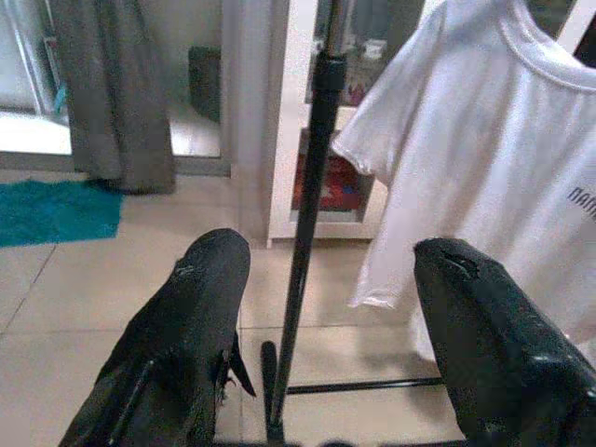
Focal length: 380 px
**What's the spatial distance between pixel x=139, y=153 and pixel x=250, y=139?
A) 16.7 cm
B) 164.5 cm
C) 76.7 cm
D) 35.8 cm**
D)

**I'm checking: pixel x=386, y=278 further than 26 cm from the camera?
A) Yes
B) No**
A)

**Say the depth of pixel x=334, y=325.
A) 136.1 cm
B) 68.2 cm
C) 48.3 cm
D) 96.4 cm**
D)

